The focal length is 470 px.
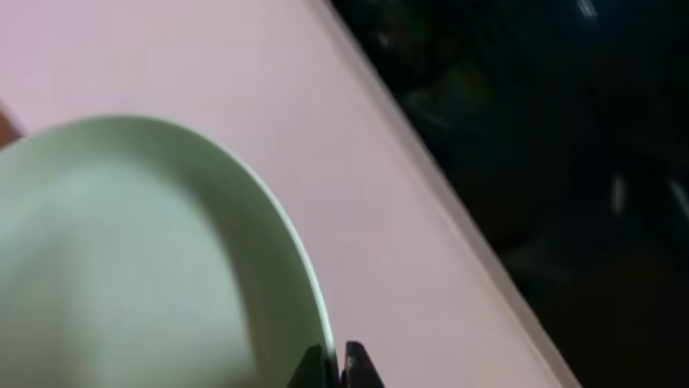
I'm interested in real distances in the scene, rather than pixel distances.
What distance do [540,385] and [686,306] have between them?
20.6 centimetres

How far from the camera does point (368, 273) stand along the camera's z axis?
22.13 inches

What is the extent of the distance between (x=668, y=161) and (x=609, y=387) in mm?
303

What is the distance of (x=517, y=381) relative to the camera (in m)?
0.585

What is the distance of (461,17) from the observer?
1.713ft

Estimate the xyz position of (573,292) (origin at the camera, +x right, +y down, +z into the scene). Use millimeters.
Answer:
(286, 124, 587)

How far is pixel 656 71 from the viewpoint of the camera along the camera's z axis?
525 millimetres

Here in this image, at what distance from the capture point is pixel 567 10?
515mm

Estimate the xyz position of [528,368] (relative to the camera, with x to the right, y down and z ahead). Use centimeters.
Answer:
(23.0, 21.8, 58.0)

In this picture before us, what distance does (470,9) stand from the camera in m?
0.520

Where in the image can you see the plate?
(88, 285)

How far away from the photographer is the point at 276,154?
0.532 metres

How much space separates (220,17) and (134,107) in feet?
0.469

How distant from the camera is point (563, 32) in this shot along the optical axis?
0.520 m

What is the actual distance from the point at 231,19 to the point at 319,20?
0.306ft
